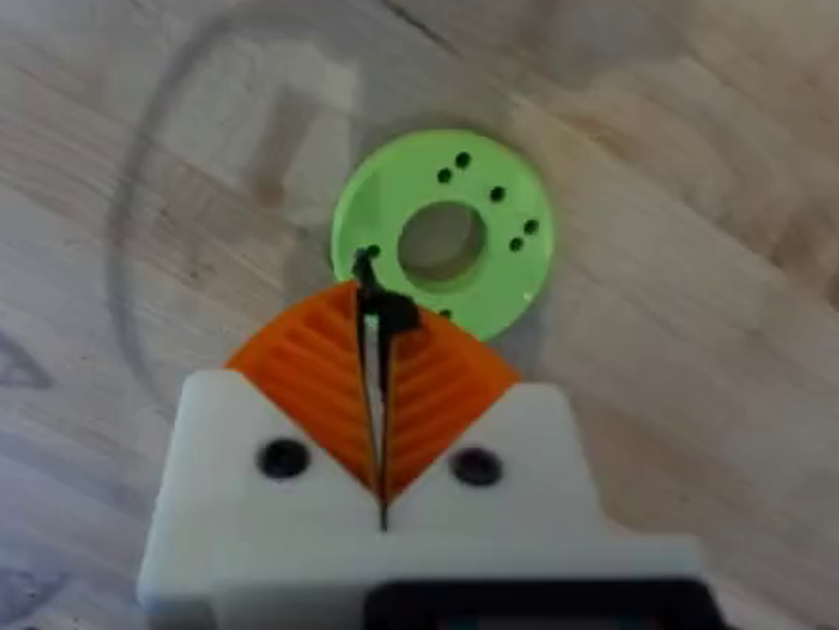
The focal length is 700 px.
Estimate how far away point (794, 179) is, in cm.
29.5
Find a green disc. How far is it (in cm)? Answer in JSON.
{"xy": [443, 166], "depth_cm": 26.5}
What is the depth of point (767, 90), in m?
0.282
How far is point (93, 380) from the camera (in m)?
0.303
